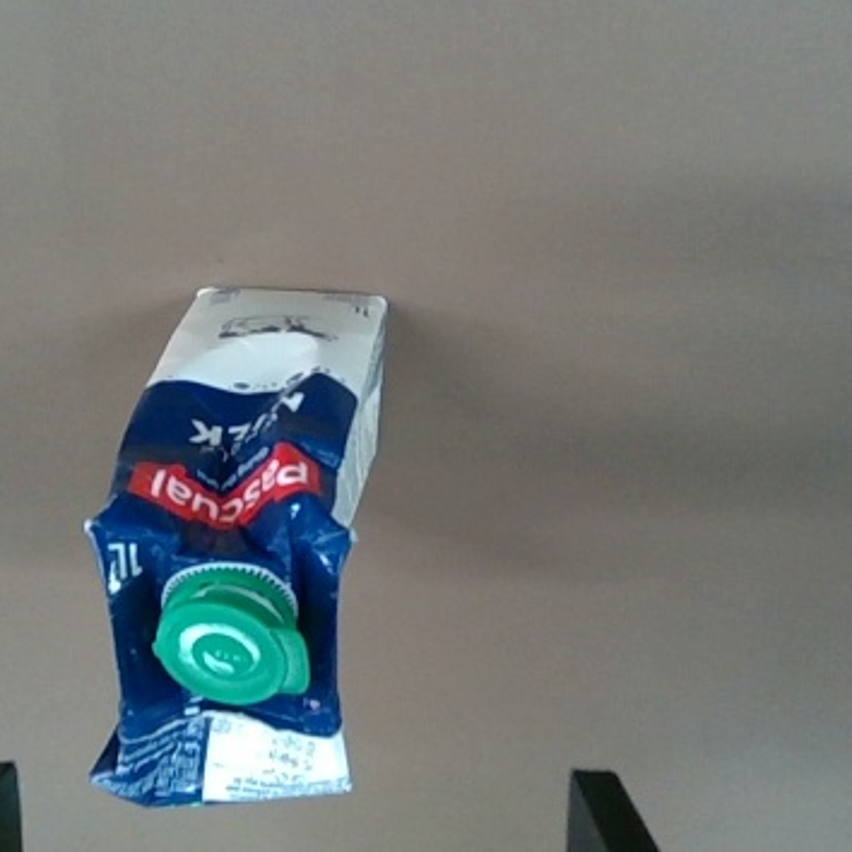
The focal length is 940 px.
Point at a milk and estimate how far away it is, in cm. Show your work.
Location: (234, 598)
Endpoints: (91, 536), (346, 557)
Apparent size = √((346 - 91)² + (557 - 536)²) = 256 px
Actual size ≈ 5.6 cm
Depth = focal length × actual size / apparent size = 940 × 5.6 / 256 = 20.6 cm
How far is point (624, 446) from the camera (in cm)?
39.2
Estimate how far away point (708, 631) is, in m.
0.432
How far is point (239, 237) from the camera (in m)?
0.359
